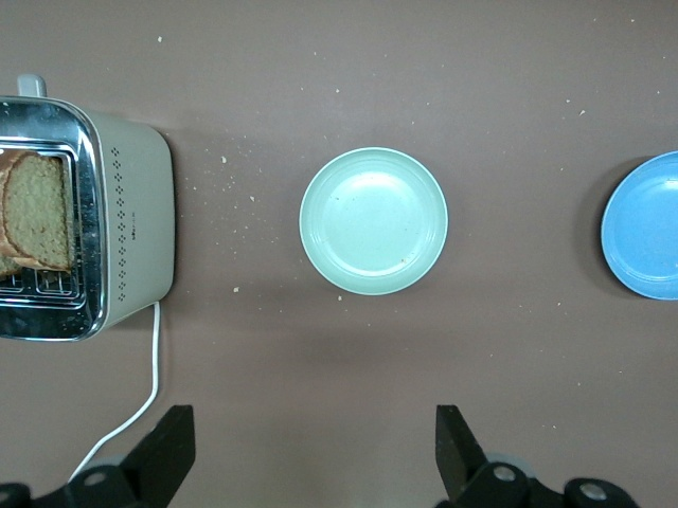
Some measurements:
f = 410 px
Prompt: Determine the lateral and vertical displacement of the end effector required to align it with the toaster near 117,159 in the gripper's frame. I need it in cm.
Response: left 22.7 cm / up 14.3 cm

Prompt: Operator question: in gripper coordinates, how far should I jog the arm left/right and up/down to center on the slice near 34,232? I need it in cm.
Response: left 27.4 cm / up 6.8 cm

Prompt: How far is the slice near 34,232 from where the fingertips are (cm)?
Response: about 35.6 cm

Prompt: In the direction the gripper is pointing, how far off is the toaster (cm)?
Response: about 27.6 cm

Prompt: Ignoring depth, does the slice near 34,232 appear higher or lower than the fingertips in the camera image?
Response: higher

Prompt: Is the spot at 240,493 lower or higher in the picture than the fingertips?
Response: lower

